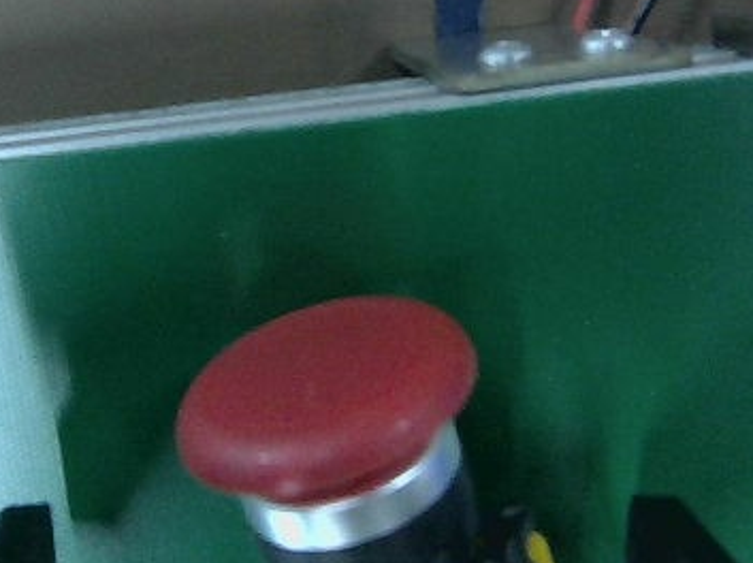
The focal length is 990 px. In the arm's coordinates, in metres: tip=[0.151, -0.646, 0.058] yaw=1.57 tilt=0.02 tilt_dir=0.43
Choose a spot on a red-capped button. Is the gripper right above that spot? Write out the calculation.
Red-capped button: pixel (331, 395)
Going straight down, the gripper lands at: (335, 527)
Offset right in the image ≈ -0.002 m
Offset up in the image ≈ 0.034 m
Image right, in the arm's axes = (cos(yaw), sin(yaw)) = (cos(1.57), sin(1.57)) = (0.001, 1.000)
Image up, in the arm's axes = (-sin(yaw), cos(yaw)) = (-1.000, 0.001)
Move = offset right × image right + offset up × image up = -0.002 × (0.001, 1.000) + 0.034 × (-1.000, 0.001) = (-0.034, -0.002) m
Target = tip + move = (0.151, -0.646) + (-0.034, -0.002) = (0.117, -0.648) m
Distance to move = √((-0.034)² + (-0.002)²) = 0.034 m
Lined up (within 0.02 m)? 0.034 ≥ 0.02, so no
